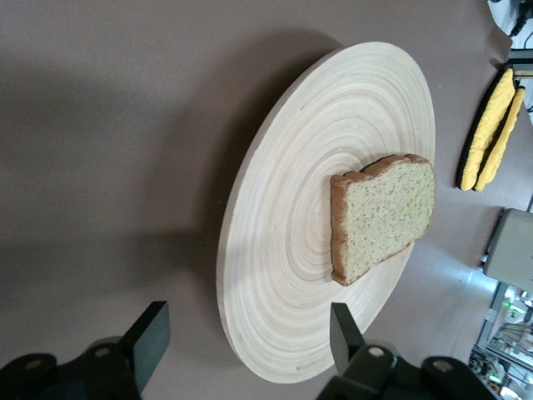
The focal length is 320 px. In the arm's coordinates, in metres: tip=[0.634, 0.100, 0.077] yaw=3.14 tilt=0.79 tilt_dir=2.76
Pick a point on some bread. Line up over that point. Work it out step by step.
Bread: at (379, 216)
Spot straight below the gripper: (174, 267)
Offset right in the image ~ 0.209 m
Offset up in the image ~ -0.015 m (measured parallel to the ground, though from here the point appears above the landing spot)
Image right, in the arm's axes = (cos(yaw), sin(yaw)) = (cos(3.14), sin(3.14)) = (-1.000, 0.002)
Image up, in the arm's axes = (-sin(yaw), cos(yaw)) = (-0.002, -1.000)
Move = offset right * image right + offset up * image up = 0.209 * (-1.000, 0.002) + (-0.015) * (-0.002, -1.000) = (-0.209, 0.015) m
Target = tip + move = (0.634, 0.100) + (-0.209, 0.015) = (0.425, 0.115) m
Distance to move = sqrt((-0.209)**2 + 0.015**2) = 0.210 m
Lined up already (within 0.02 m)? 0.210 >= 0.02, so no
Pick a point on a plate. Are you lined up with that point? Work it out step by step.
Plate: at (283, 249)
Spot straight below the gripper: (174, 267)
Offset right in the image ~ 0.091 m
Offset up in the image ~ -0.016 m (measured parallel to the ground, though from here the point appears above the landing spot)
Image right, in the arm's axes = (cos(yaw), sin(yaw)) = (cos(3.14), sin(3.14)) = (-1.000, 0.002)
Image up, in the arm's axes = (-sin(yaw), cos(yaw)) = (-0.002, -1.000)
Move = offset right * image right + offset up * image up = 0.091 * (-1.000, 0.002) + (-0.016) * (-0.002, -1.000) = (-0.091, 0.016) m
Target = tip + move = (0.634, 0.100) + (-0.091, 0.016) = (0.543, 0.116) m
Distance to move = sqrt((-0.091)**2 + 0.016**2) = 0.092 m
Lined up (within 0.02 m)? 0.092 >= 0.02, so no
